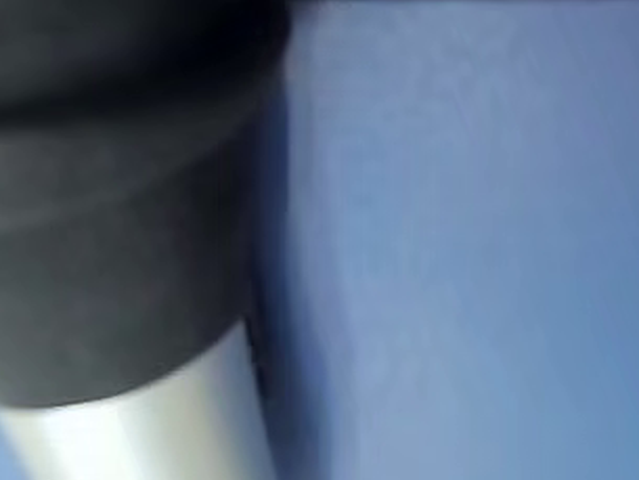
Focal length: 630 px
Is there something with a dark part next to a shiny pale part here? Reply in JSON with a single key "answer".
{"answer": "yes"}
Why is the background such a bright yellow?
It's blue, not yellow.
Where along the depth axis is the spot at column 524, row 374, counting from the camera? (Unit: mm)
About 89 millimeters.
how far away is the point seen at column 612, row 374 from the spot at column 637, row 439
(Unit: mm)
approx 11 millimeters
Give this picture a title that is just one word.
Closeup
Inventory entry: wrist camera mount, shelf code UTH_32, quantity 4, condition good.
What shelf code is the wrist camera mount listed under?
The wrist camera mount is listed under shelf code UTH_32.
